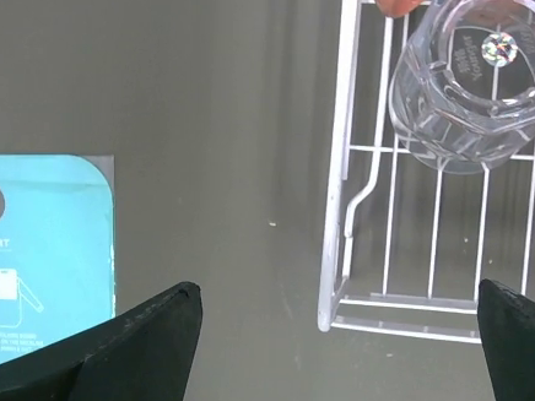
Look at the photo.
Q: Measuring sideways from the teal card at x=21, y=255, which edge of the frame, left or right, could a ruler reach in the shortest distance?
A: left
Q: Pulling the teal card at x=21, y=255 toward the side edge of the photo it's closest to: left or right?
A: left
